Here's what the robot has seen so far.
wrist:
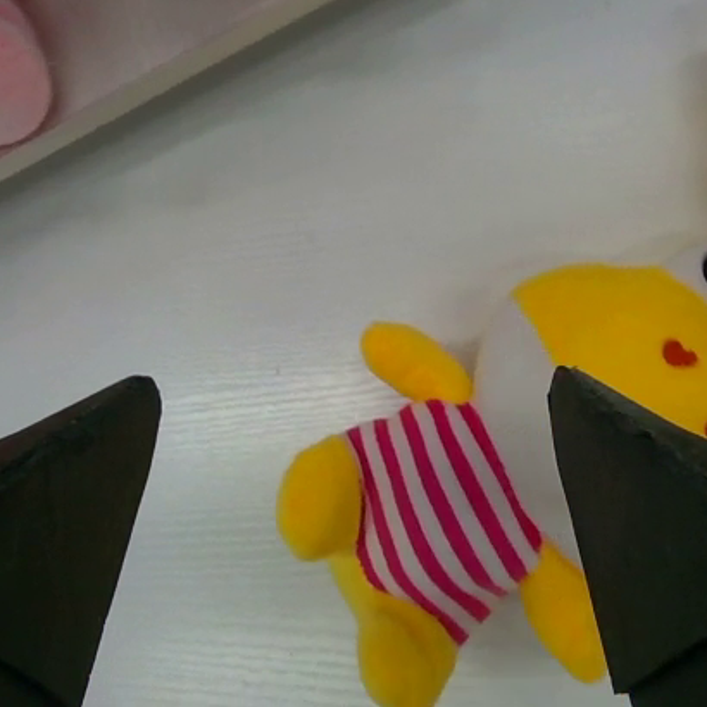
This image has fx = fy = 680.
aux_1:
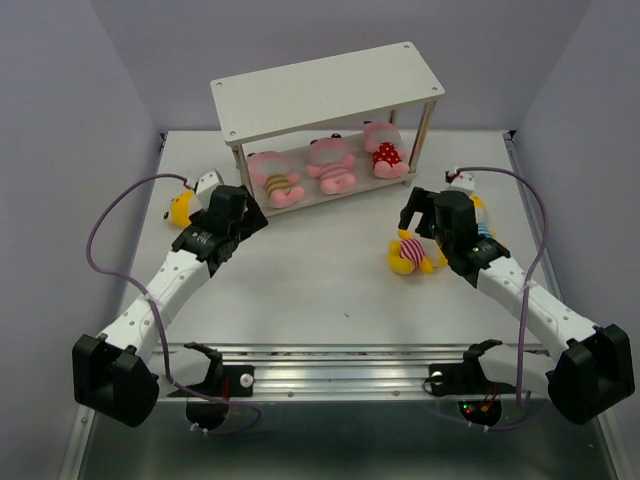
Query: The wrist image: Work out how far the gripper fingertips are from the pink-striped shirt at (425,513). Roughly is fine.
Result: Around 101mm to the pink-striped shirt at (425,513).
